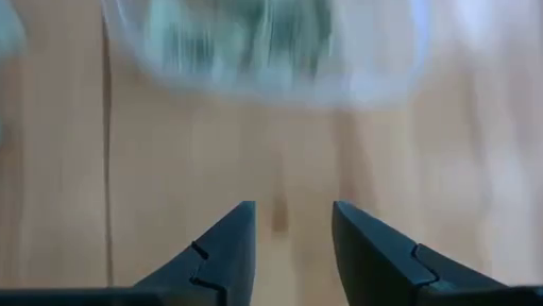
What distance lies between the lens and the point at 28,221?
142 mm

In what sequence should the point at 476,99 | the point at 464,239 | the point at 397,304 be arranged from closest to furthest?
the point at 397,304
the point at 464,239
the point at 476,99

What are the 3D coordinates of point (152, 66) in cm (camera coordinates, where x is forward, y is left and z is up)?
(16.3, 5.6, 4.0)

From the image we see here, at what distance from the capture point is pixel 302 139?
7.46 inches

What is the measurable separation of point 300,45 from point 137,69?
0.268 feet

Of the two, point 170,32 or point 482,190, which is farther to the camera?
point 482,190

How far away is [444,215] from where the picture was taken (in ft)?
0.690

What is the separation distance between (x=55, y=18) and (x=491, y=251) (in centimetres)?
27.5

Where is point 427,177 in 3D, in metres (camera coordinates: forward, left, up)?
(0.211, -0.095, -0.015)

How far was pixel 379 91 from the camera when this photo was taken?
0.211 meters

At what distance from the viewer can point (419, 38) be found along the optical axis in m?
0.228

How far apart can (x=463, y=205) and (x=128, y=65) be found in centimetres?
20.9

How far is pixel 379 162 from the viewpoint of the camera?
203mm

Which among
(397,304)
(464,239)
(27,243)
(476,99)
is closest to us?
(397,304)

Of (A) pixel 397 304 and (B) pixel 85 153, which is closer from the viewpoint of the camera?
(A) pixel 397 304

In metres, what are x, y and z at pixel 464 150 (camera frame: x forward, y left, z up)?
(0.224, -0.125, 0.002)

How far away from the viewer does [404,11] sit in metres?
0.228

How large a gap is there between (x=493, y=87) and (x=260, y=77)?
0.565 ft

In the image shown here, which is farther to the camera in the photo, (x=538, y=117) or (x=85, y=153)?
(x=538, y=117)

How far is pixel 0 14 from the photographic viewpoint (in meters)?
0.148

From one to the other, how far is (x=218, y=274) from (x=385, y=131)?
6.62 inches

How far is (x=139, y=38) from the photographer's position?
0.559 feet

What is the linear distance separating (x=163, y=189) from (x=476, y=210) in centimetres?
19.0
